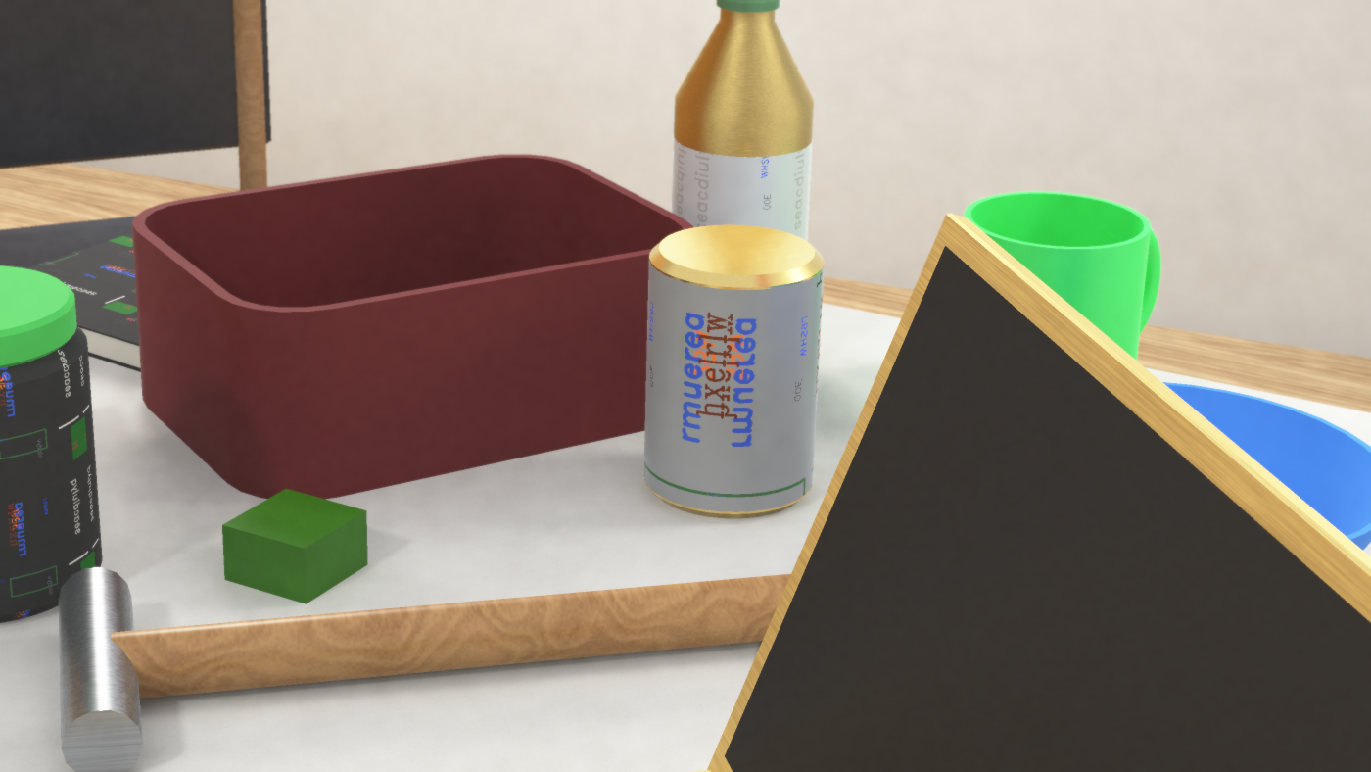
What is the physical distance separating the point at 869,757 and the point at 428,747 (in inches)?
7.74

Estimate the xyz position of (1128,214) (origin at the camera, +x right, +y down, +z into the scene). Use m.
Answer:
(0.208, -0.081, 1.132)

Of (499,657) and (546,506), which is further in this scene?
(546,506)

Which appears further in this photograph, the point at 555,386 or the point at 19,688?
the point at 555,386

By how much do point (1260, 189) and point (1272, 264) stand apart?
0.367ft

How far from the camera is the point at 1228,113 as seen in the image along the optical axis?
11.224ft

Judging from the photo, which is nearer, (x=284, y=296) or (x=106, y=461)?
(x=106, y=461)

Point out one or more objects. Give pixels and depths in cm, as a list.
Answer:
- can [732, 369]: 99.8 cm
- block [295, 546]: 93.6 cm

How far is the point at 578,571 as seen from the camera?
38.46 inches

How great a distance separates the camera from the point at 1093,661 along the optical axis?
61.8 cm

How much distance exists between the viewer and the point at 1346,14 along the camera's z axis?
10.882 ft

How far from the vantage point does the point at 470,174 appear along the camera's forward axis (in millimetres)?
1210

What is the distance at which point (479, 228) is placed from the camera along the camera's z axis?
1.22 metres

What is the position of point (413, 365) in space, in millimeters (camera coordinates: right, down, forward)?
(-117, -9, 1035)

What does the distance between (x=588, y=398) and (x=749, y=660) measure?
0.22 meters

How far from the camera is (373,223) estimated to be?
119.0 cm

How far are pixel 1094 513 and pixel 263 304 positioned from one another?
62.5 centimetres

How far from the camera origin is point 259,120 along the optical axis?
2.44 metres
